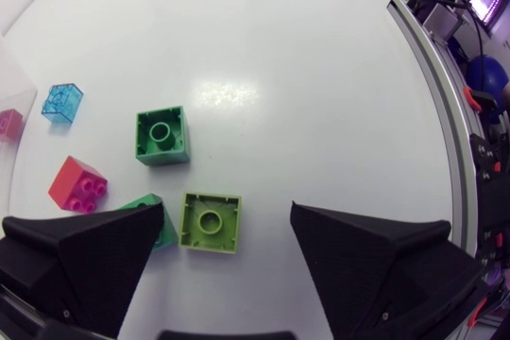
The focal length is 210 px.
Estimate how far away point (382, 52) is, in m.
0.19
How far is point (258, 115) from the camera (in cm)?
15.7
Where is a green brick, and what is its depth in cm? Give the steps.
Position in the image: (211, 211)
Edges: (206, 249), (212, 194)
Size in pixels = √((212 - 206)² + (249 - 194)²) = 55 px
Physical size ≈ 3.2 cm
Distance from the camera = focal length · physical size / size in pixels = 210 · 3.2 / 55 = 12.2 cm
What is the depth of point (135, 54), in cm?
18.0
